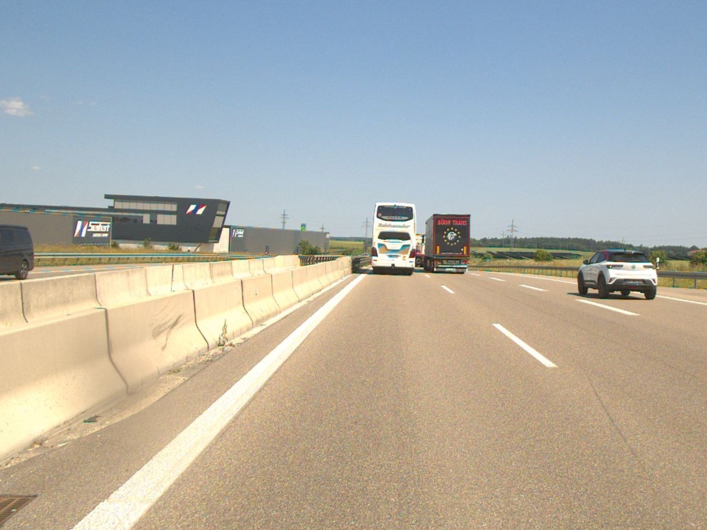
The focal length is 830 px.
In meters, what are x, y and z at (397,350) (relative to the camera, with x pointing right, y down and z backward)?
(0.65, 1.19, -12.17)

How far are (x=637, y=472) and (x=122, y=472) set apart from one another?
11.5 feet

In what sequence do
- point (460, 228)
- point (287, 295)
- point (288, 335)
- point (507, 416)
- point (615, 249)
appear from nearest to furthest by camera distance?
point (507, 416) → point (288, 335) → point (287, 295) → point (615, 249) → point (460, 228)

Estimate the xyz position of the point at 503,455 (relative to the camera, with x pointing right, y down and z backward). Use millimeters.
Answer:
(1130, 1366, -6243)

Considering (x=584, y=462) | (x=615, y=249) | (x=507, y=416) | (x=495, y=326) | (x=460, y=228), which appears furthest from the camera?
(x=460, y=228)

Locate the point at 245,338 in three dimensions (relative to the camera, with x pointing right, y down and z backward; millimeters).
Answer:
(-1770, 1155, -13924)

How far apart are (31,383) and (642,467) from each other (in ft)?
15.4

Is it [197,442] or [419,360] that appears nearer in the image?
[197,442]

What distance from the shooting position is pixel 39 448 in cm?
639

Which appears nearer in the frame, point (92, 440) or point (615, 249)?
point (92, 440)

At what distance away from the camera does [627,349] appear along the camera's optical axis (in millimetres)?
12511

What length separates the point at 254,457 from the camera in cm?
609

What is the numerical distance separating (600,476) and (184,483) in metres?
2.78

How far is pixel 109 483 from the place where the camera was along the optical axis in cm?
540

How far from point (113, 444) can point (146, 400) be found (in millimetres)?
2016

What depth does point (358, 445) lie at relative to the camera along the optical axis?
648 centimetres

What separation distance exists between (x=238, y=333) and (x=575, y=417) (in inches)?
297

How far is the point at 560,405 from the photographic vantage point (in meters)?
8.09

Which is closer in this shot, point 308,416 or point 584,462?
point 584,462

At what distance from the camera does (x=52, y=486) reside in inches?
215

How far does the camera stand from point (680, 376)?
9.86m

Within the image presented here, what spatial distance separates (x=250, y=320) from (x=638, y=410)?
884 cm

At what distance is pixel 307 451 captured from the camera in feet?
20.6
